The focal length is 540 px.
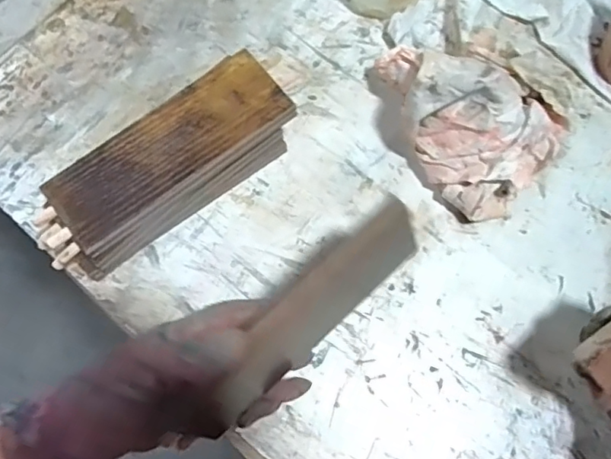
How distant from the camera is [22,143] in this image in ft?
1.587

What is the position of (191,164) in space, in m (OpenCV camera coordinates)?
(-0.082, -0.047, 0.404)

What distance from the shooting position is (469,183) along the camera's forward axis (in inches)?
16.46

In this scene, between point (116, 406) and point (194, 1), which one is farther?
point (194, 1)

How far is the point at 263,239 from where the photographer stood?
0.448m

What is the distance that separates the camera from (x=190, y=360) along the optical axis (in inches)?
11.44

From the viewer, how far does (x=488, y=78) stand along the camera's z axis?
37.5 cm

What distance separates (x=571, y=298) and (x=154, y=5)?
44.8cm

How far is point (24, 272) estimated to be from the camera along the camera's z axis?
54.72 inches

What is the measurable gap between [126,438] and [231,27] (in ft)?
1.184

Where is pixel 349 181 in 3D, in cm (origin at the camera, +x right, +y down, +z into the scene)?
(3.8, -4.0, 45.9)

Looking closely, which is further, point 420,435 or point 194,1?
point 194,1

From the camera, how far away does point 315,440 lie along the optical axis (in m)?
0.401

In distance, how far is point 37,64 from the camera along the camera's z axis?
50.5 cm

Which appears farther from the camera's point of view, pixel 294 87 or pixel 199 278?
pixel 294 87

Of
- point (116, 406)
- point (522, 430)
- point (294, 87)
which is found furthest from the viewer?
point (294, 87)

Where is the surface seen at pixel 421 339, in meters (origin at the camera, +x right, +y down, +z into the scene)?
(0.091, 0.087, 0.419)

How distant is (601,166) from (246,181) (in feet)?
1.002

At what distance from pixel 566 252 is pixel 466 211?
0.315 ft

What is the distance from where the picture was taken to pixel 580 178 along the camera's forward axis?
1.491 feet

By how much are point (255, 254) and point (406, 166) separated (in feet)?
0.487

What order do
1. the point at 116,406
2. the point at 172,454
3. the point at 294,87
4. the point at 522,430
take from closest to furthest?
the point at 116,406
the point at 522,430
the point at 294,87
the point at 172,454

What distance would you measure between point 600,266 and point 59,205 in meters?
0.419
